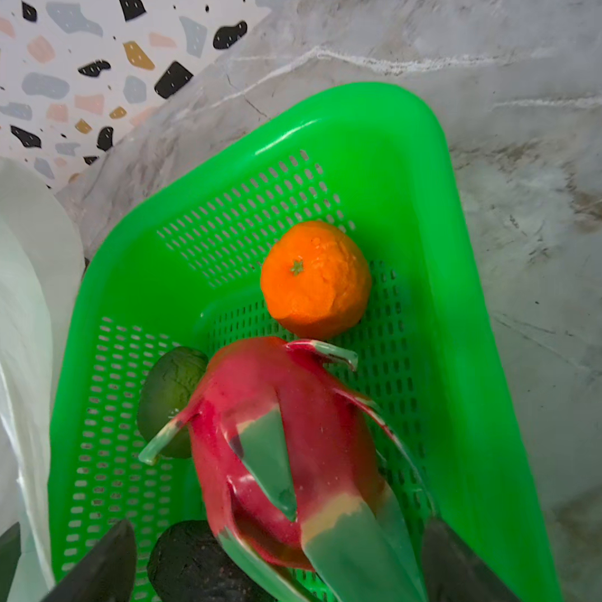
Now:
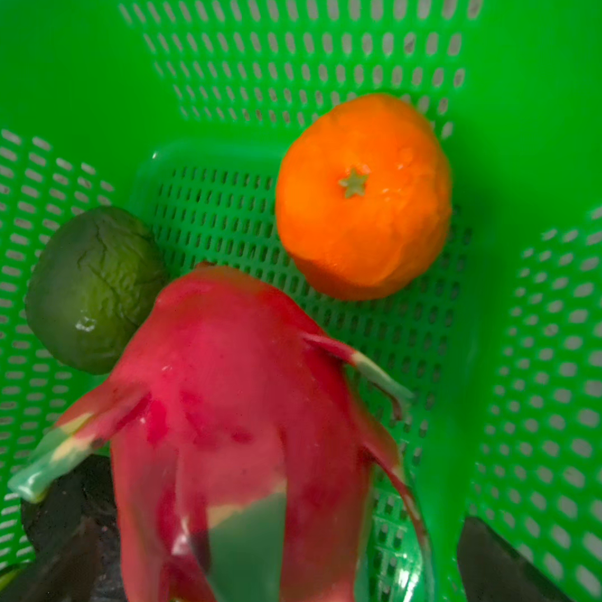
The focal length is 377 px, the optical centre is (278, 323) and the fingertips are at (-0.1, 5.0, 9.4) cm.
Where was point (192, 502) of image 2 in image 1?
[228, 425]
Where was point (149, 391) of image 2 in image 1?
[203, 396]
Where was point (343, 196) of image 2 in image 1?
[293, 275]
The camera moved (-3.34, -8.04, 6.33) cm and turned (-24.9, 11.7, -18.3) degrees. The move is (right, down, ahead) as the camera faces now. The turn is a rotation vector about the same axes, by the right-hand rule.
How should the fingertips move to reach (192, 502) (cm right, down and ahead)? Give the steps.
Same point in image 1: (228, 425)
Lens distortion: small
With the camera's turn undone = (228, 425) rotated by (24.9, -11.7, 18.3) degrees = (143, 227)
Parallax in y = 227 − 502 = -275 px
Pixels from centre = 227 − 323 = -96 px
Depth = (focal length × move down − pixels from centre × move ahead) / parallax = (377 × (-8.04) − (-96) × 6.33) / (-275) = (-3031.08 − (-607.68)) / (-275) = -2423.4 / (-275) = 8.8 cm
Right of the camera ≈ -2.0 cm
Down from the camera ≈ 3.9 cm
From the fingertips = (right, down, depth) − fingertips = (-2.0, 3.9, 8.8) − (-0.1, 5.0, 9.4) = (-1.9, -1.1, -0.6) cm
Would closing now pinch that exact spot? maybe
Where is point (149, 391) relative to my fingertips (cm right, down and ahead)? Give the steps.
Same point in image 1: (203, 396)
Lens distortion: small
With the camera's turn undone = (203, 396) rotated by (24.9, -11.7, 18.3) degrees = (122, 187)
Parallax in y = 187 − 391 = -204 px
Pixels from centre = 187 − 323 = -136 px
Depth = (focal length × move down − pixels from centre × move ahead) / parallax = (377 × (-8.04) − (-136) × 6.33) / (-204) = (-3031.08 − (-860.88)) / (-204) = -2170.2 / (-204) = 10.6 cm
Right of the camera = (x − centre x) × depth / focal length = (149 − 278) × 10.6 / 377 = -3.6 cm
Down from the camera = (y − centre y) × depth / focal length = (391 − 323) × 10.6 / 377 = 1.9 cm
From the fingertips = (right, down, depth) − fingertips = (-3.6, 1.9, 10.6) − (-0.1, 5.0, 9.4) = (-3.5, -3.1, 1.2) cm
Would closing now pinch that exact spot? no
